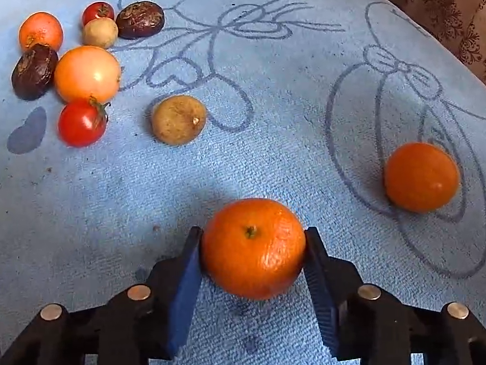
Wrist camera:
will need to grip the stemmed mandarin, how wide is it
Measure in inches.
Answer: Approx. 1.5 in
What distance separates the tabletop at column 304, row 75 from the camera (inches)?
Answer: Approx. 8.0 in
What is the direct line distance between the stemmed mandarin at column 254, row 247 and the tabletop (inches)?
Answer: Approx. 5.6 in
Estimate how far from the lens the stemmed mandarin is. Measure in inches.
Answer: Approx. 3.9 in
